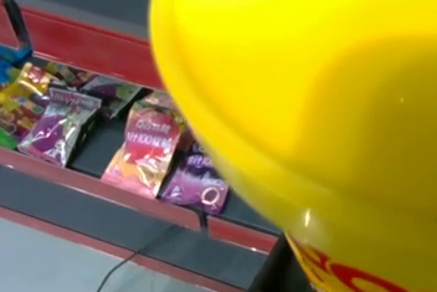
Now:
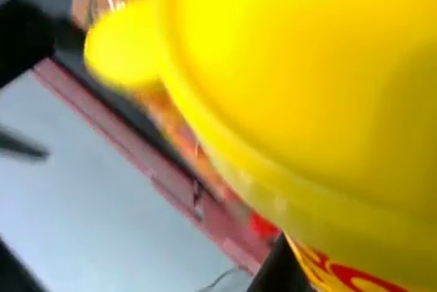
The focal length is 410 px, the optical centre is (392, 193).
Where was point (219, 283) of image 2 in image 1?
[105, 287]
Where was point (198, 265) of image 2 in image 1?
[71, 277]
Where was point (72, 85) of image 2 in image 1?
out of view
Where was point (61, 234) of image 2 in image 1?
out of view
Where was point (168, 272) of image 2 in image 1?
out of view
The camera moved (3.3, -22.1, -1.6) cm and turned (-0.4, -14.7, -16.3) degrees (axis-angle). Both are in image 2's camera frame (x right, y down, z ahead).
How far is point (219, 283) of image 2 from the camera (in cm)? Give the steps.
In image 1: (105, 287)
Lens distortion: small
Corrected for the turn = (105, 287) rotated by (0.4, 14.7, 16.3) degrees = (228, 212)
Shift in y = 212 - 283 = -71 px
Pixels from centre = 212 - 193 = 19 px
Depth = (focal length * move down - pixels from centre * move ahead) / shift = (410 * (-22.1) - 19 * (-1.6)) / (-71) = (-9061 - (-30.4)) / (-71) = -9030.6 / (-71) = 127.2 cm
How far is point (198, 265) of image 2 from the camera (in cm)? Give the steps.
In image 1: (71, 277)
Lens distortion: small
Corrected for the turn = (71, 277) rotated by (0.4, 14.7, 16.3) degrees = (206, 196)
Shift in y = 196 - 265 = -69 px
Pixels from centre = 196 - 193 = 3 px
Depth = (focal length * move down - pixels from centre * move ahead) / shift = (410 * (-22.1) - 3 * (-1.6)) / (-69) = (-9061 - (-4.8)) / (-69) = -9056.2 / (-69) = 131.2 cm
